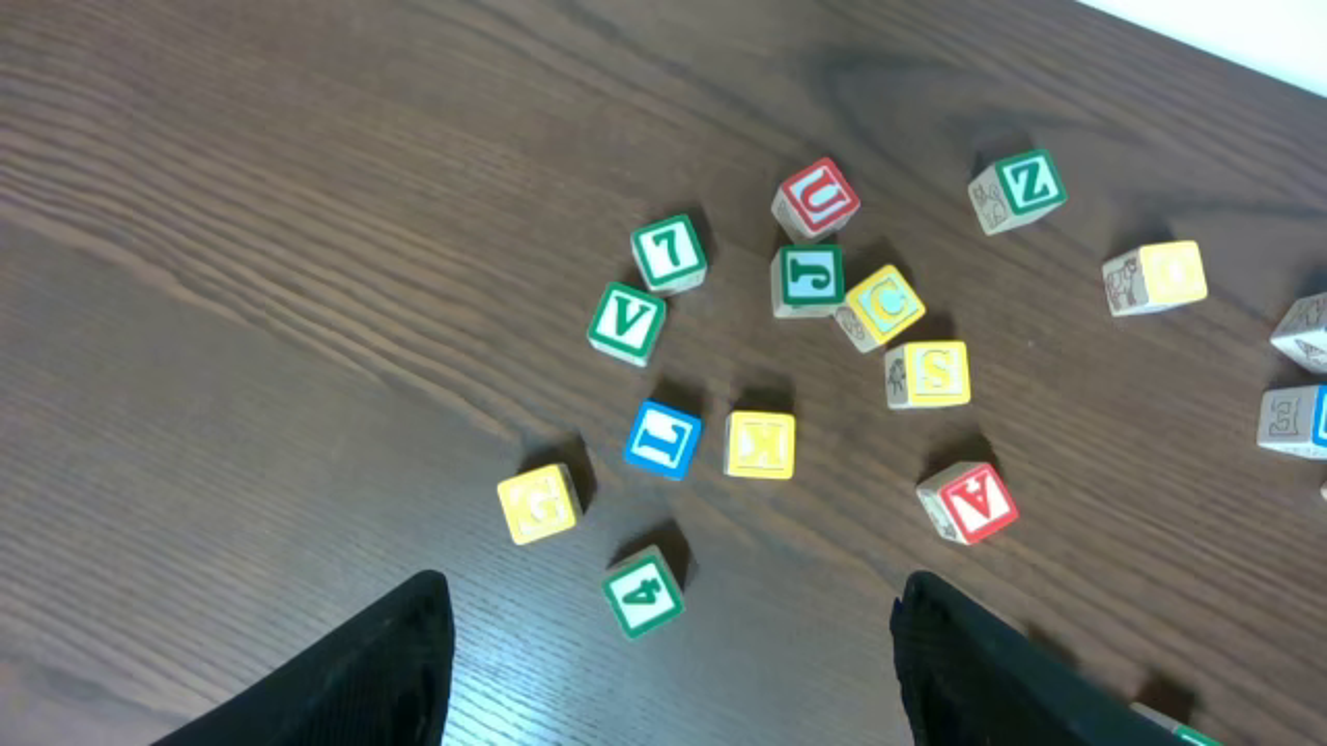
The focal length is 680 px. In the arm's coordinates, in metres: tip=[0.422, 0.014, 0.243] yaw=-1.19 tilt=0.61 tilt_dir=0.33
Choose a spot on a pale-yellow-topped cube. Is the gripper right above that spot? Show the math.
Pale-yellow-topped cube: at (542, 506)
Where the gripper would land: (648, 512)
Offset right in the picture ≈ -0.049 m
Offset up in the picture ≈ 0.004 m
Picture right, in the arm's axes = (cos(yaw), sin(yaw)) = (cos(-1.19), sin(-1.19)) = (0.372, -0.928)
Picture up, in the arm's axes = (-sin(yaw), cos(yaw)) = (0.928, 0.372)
Move = offset right × picture right + offset up × picture up = -0.049 × (0.372, -0.928) + 0.004 × (0.928, 0.372) = (-0.015, 0.047) m
New position = tip + move = (0.422, 0.014) + (-0.015, 0.047) = (0.407, 0.061) m
Distance to move = √((-0.015)² + 0.047²) = 0.049 m
Lined up (within 0.02 m)? 0.049 ≥ 0.02, so no
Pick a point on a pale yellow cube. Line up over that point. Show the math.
Pale yellow cube: at (927, 382)
Where the gripper would land: (648, 512)
Offset right in the picture ≈ 0.133 m
Offset up in the picture ≈ 0.063 m
Picture right, in the arm's axes = (cos(yaw), sin(yaw)) = (cos(-1.19), sin(-1.19)) = (0.372, -0.928)
Picture up, in the arm's axes = (-sin(yaw), cos(yaw)) = (0.928, 0.372)
Move = offset right × picture right + offset up × picture up = 0.133 × (0.372, -0.928) + 0.063 × (0.928, 0.372) = (0.108, -0.100) m
New position = tip + move = (0.422, 0.014) + (0.108, -0.100) = (0.530, -0.086) m
Distance to move = √(0.108² + (-0.100)²) = 0.147 m
Lined up before the move (within 0.02 m)? 0.147 ≥ 0.02, so no
